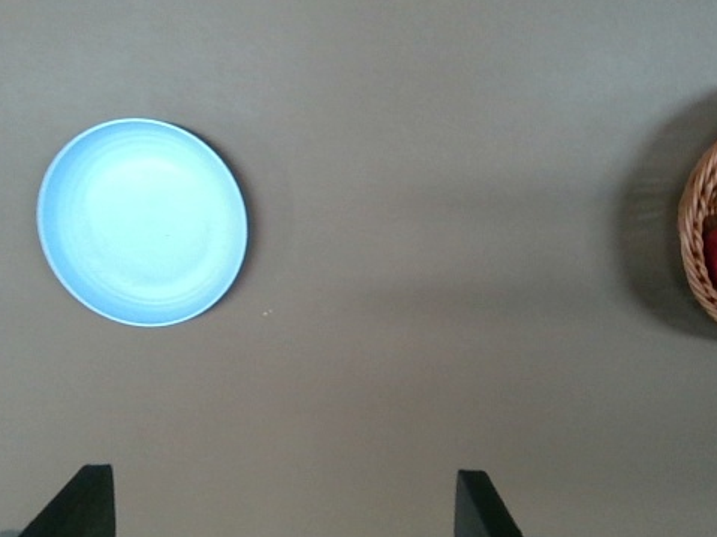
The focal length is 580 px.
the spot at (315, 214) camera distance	56.6 centimetres
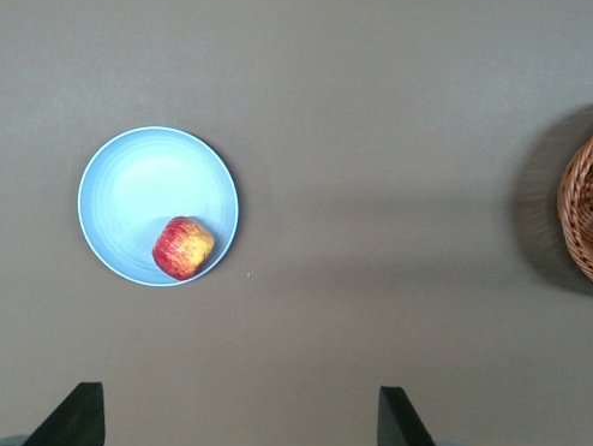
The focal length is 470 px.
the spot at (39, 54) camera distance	55.2 centimetres
